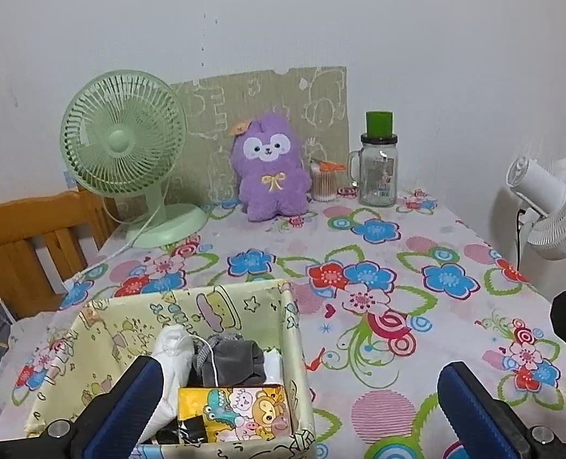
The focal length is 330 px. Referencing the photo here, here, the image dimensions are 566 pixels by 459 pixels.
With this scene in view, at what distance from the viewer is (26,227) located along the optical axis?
2.205 feet

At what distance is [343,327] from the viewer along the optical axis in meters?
0.346

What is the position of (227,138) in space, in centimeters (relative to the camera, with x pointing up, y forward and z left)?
(20.0, 69.8, 12.1)

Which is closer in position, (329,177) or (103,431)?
(103,431)

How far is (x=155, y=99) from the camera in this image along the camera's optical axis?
459 millimetres

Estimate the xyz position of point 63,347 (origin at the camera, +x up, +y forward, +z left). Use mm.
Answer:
(-90, 214, 181)

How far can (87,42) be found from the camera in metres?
0.556

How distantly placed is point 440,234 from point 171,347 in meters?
0.455

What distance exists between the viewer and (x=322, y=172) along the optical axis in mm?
660

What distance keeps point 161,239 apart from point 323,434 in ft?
1.510

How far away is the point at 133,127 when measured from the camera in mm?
456

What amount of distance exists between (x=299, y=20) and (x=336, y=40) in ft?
0.290

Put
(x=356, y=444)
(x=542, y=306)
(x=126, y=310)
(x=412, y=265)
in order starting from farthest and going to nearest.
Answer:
(x=412, y=265) > (x=542, y=306) > (x=126, y=310) > (x=356, y=444)

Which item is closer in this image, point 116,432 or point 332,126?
point 116,432

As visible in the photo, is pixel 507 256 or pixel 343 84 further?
pixel 507 256

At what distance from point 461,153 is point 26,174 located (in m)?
1.104

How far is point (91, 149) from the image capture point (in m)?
0.452

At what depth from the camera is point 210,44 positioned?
606 mm

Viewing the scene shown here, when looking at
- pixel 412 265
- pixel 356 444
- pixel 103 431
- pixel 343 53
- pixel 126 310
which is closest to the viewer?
pixel 103 431

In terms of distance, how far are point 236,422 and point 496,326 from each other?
0.994 ft

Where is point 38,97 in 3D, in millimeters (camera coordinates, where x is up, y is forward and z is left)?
(332, 582, 579)

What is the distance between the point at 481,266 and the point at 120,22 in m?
0.825

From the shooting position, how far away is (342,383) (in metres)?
0.278
